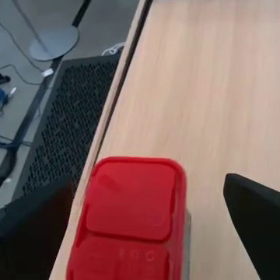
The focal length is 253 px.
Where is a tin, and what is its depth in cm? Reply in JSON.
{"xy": [131, 210], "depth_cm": 10.9}
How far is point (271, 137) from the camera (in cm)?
19.5
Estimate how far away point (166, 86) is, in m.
0.246
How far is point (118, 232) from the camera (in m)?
0.106
